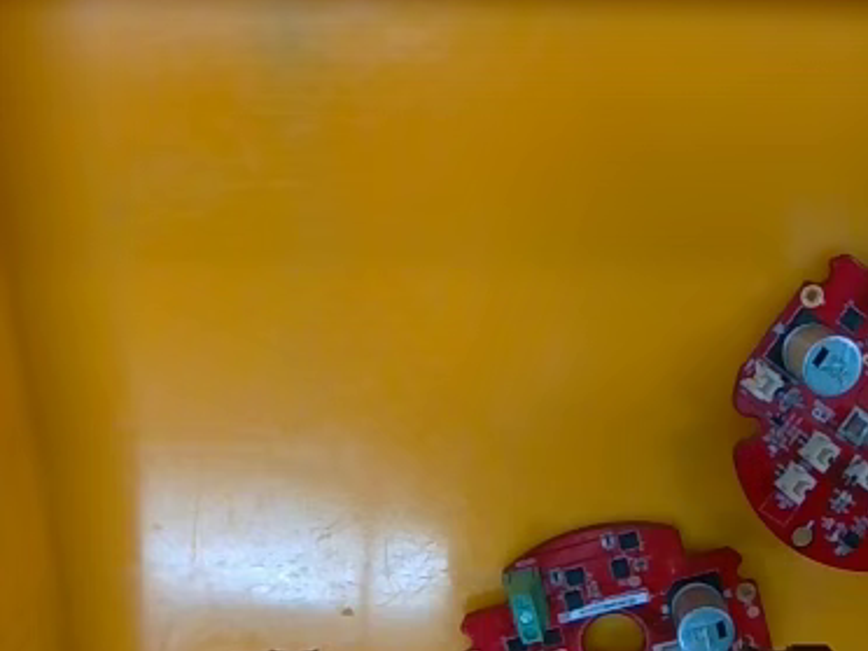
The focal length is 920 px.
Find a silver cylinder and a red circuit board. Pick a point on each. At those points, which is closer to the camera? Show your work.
Silver cylinder: at (827, 365), depth: about 23.0 cm
Red circuit board: at (582, 577), depth: about 26.9 cm
Compare the depths: 23.0 < 26.9
Closer: silver cylinder
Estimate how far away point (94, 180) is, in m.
0.234
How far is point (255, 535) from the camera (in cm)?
26.7
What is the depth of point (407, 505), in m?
0.266
